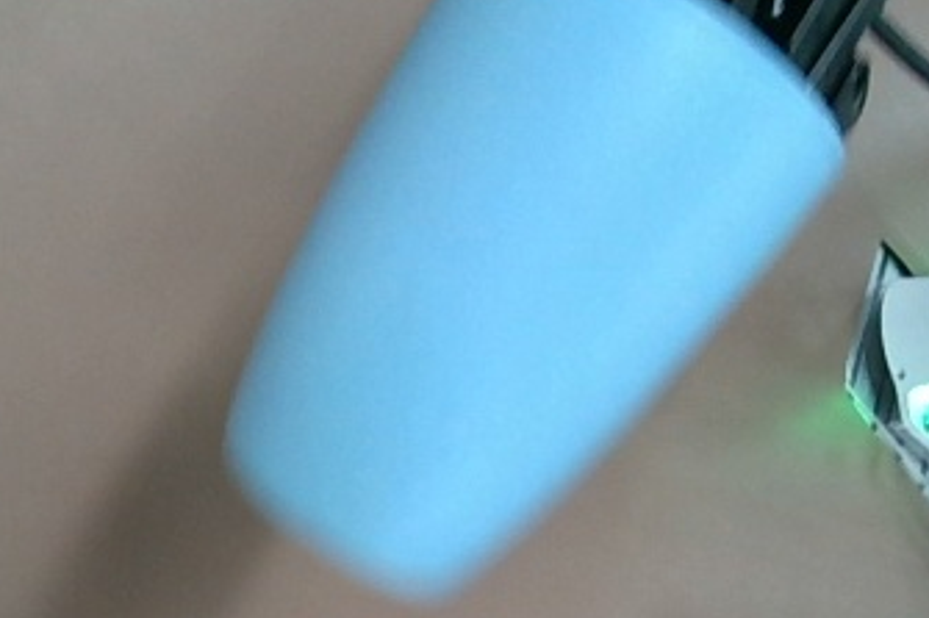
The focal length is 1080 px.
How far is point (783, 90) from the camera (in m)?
0.237
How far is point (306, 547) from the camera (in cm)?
55.2
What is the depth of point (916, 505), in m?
0.931
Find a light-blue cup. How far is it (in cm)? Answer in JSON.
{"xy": [586, 159], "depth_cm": 24.4}
